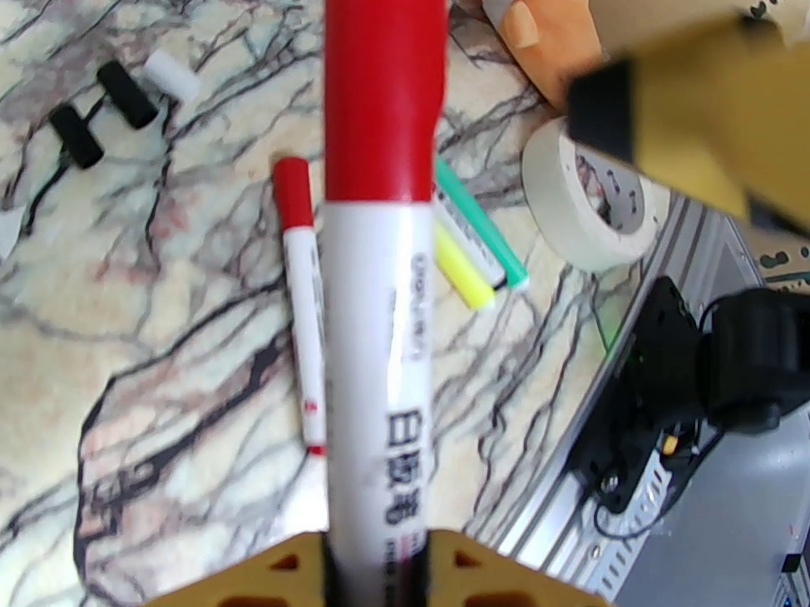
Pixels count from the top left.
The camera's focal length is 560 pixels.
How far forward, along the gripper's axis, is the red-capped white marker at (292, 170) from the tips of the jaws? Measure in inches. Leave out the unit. 7.9
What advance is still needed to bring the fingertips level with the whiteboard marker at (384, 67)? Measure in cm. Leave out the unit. 1.0
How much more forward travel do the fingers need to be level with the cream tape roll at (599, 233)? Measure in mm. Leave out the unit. 248
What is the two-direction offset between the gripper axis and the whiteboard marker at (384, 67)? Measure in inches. right by 0.3, up by 3.0
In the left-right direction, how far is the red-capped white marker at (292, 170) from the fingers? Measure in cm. left by 2.7
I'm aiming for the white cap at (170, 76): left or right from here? left
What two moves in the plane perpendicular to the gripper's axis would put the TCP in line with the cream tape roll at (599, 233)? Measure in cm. right by 16.1, down by 4.5
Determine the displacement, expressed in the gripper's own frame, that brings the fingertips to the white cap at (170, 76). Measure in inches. left by 3.4, up by 2.3, forward by 8.2
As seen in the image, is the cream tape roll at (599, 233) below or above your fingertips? above
